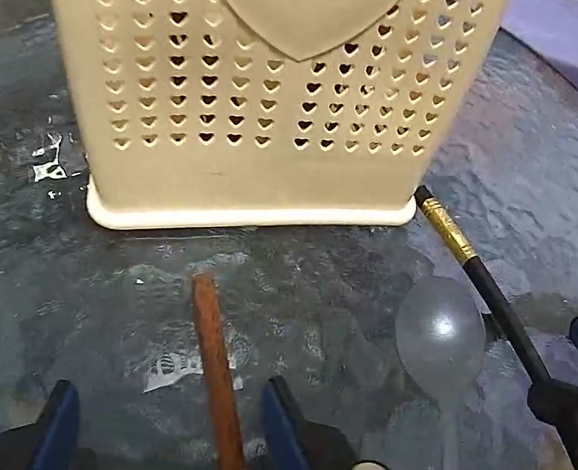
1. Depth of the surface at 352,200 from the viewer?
0.176 m
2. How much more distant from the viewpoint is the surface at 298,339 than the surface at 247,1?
0.043 m
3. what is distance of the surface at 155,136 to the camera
0.135 m
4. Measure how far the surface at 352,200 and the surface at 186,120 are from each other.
0.073 m
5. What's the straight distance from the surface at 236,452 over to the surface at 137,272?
0.070 m
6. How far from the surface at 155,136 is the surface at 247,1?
0.053 m
